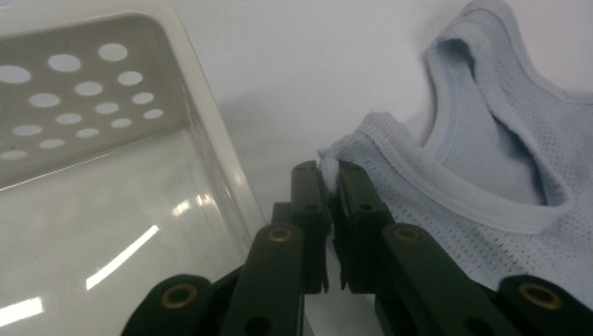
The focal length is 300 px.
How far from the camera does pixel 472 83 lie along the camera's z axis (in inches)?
8.20

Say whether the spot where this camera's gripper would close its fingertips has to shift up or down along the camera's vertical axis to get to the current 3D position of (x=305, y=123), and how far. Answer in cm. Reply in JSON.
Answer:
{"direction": "up", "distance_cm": 3.4}

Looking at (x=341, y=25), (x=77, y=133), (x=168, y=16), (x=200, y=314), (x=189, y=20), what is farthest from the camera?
(x=341, y=25)

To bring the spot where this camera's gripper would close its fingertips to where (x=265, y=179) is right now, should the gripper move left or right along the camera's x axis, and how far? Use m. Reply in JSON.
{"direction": "left", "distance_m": 0.028}

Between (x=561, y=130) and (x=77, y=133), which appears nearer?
(x=77, y=133)

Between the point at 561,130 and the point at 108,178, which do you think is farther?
the point at 561,130

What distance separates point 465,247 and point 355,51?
5.48 inches

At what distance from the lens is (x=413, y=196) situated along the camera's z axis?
0.542 feet

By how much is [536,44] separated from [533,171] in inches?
4.33

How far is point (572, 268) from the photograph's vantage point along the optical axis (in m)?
0.183

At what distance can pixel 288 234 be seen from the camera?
0.072 m

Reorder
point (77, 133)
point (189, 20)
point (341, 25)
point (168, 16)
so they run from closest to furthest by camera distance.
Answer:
point (168, 16) → point (77, 133) → point (189, 20) → point (341, 25)

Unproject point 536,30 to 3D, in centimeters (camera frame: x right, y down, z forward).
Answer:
(19.2, -11.1, 24.1)

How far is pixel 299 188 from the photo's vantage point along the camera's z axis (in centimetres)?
9.4

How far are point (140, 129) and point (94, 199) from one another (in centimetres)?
4.2

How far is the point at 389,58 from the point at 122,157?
0.177m

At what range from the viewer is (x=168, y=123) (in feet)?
0.520

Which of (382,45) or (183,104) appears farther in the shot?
(382,45)

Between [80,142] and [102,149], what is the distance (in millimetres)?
13

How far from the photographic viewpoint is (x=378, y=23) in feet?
0.695

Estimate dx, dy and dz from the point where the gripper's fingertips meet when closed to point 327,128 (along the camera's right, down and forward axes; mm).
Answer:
(10, -32, 75)

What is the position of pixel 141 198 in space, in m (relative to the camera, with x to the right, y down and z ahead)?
(-0.080, 0.016, 0.157)

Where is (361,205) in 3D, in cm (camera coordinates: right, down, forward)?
(1.7, 1.0, 8.1)

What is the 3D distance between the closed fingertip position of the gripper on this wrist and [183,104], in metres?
0.080

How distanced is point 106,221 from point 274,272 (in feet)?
0.424

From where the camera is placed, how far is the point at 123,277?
0.148m

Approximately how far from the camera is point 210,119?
0.290ft
